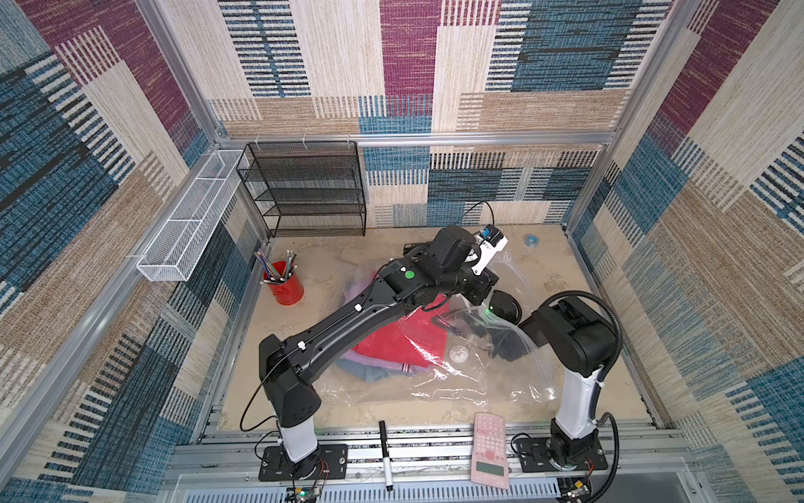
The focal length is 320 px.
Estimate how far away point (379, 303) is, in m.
0.479
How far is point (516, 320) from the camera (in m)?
0.789
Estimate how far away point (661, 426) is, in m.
0.840
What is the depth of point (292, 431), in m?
0.478
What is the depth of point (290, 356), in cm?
43.8
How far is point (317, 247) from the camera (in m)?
1.185
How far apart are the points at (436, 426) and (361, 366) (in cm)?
24.8
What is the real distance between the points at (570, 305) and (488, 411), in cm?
39.4
